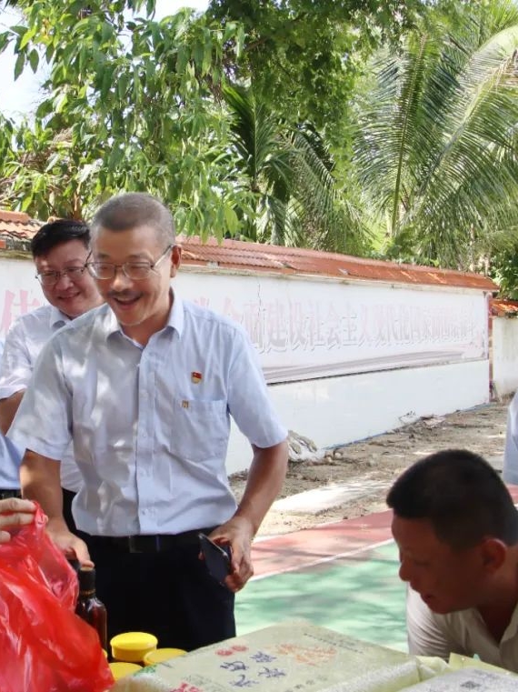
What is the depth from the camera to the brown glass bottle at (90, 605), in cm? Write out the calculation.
Edge pixels: (81, 567), (106, 653)
True size across the line of sight ≈ 19.4 cm
Size in pixels = √((106 - 81)² + (653 - 567)²) = 90 px
Focal length ≈ 890 px
Depth = focal length · true size / size in pixels = 890 · 19.4 / 90 = 191.8 cm
